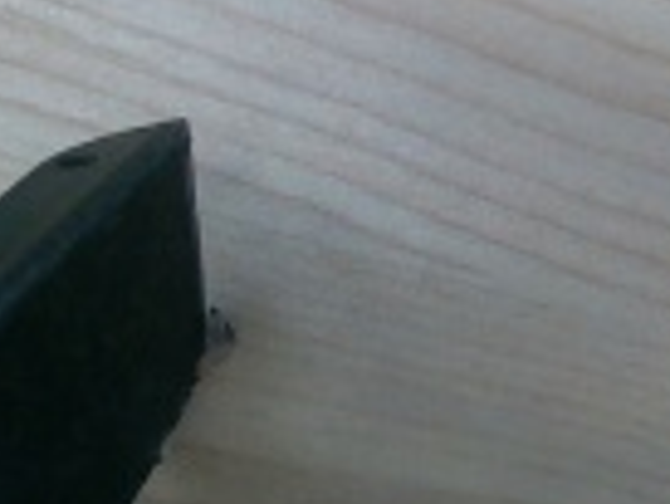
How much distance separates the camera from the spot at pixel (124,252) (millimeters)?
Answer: 81 millimeters, roughly.
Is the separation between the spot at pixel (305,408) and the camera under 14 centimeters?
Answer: Yep
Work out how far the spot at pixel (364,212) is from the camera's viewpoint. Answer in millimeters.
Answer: The depth is 109 millimeters.
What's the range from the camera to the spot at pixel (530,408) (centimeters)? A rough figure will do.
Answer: It's about 10 centimeters away.
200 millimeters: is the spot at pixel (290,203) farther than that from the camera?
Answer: Nope
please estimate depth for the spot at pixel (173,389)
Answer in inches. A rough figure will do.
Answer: Estimated at 4 inches.
